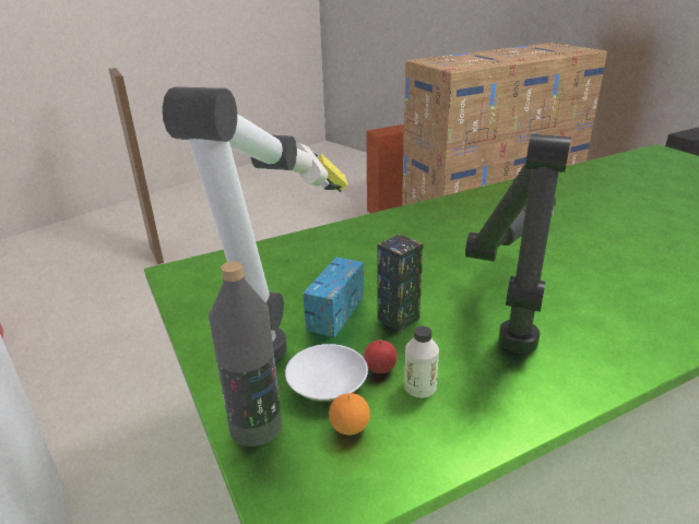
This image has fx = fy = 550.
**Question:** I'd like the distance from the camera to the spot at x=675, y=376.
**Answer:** 1.009 meters.

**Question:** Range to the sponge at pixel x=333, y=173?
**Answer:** 1.428 meters.

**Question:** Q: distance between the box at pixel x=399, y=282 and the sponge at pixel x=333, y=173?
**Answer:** 0.458 meters.

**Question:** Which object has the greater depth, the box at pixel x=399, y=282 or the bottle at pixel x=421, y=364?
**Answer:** The box.

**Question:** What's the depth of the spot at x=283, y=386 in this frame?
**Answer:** 1.009 meters.

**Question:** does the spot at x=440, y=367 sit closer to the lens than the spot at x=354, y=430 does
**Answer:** No.

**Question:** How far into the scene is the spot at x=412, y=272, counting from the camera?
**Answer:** 1.101 meters.

